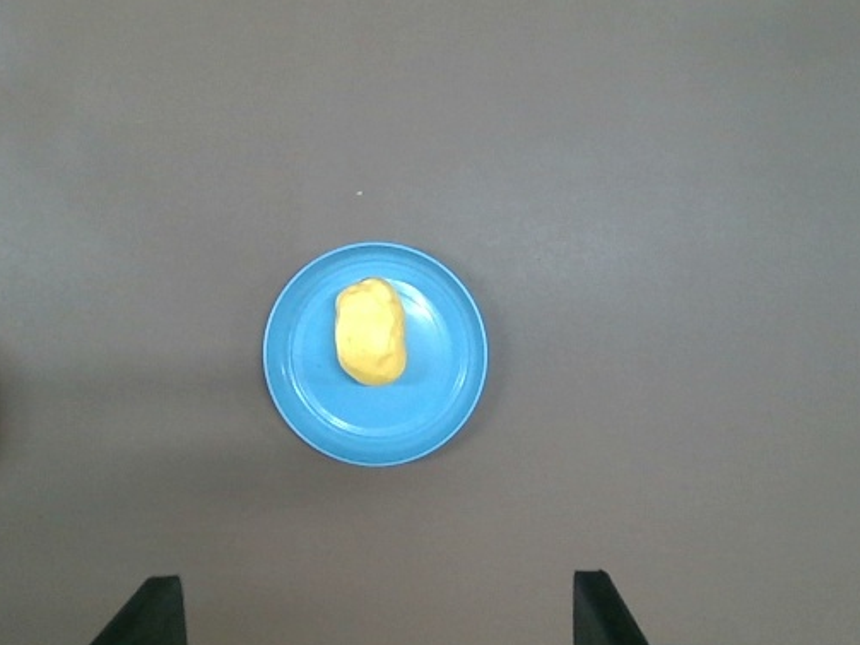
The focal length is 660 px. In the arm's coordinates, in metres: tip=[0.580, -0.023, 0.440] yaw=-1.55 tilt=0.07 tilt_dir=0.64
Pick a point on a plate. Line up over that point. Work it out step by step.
Plate: pixel (445, 384)
Going straight down, the gripper lands at: (427, 381)
Offset right in the image ≈ 0.016 m
Offset up in the image ≈ -0.002 m
Image right, in the arm's axes = (cos(yaw), sin(yaw)) = (cos(-1.55), sin(-1.55)) = (0.021, -1.000)
Image up, in the arm's axes = (-sin(yaw), cos(yaw)) = (1.000, 0.021)
Move = offset right * image right + offset up * image up = 0.016 * (0.021, -1.000) + (-0.002) * (1.000, 0.021) = (-0.002, -0.016) m
Goal = tip + move = (0.580, -0.023) + (-0.002, -0.016) = (0.578, -0.039) m
Distance to move = sqrt((-0.002)^2 + (-0.016)^2) = 0.016 m
Lined up before the move (within 0.02 m)? 0.016 < 0.02, so yes
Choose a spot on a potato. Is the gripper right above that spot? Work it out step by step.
Potato: pixel (370, 332)
Going straight down, the gripper lands at: (427, 381)
Offset right in the image ≈ -0.046 m
Offset up in the image ≈ 0.046 m
Image right, in the arm's axes = (cos(yaw), sin(yaw)) = (cos(-1.55), sin(-1.55)) = (0.021, -1.000)
Image up, in the arm's axes = (-sin(yaw), cos(yaw)) = (1.000, 0.021)
Move = offset right * image right + offset up * image up = -0.046 * (0.021, -1.000) + 0.046 * (1.000, 0.021) = (0.045, 0.047) m
Goal = tip + move = (0.580, -0.023) + (0.045, 0.047) = (0.625, 0.024) m
Distance to move = sqrt(0.045^2 + 0.047^2) = 0.065 m
Lined up (within 0.02 m)? 0.065 >= 0.02, so no
